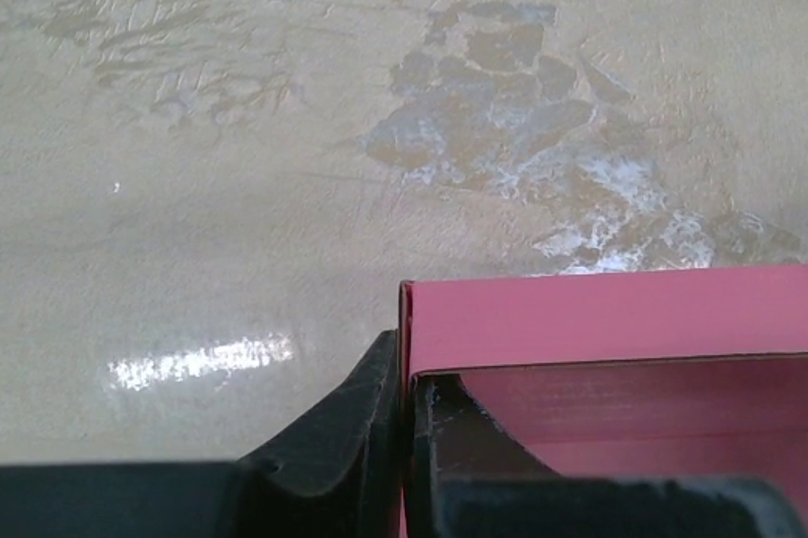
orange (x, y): Orange not visible
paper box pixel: (639,320)
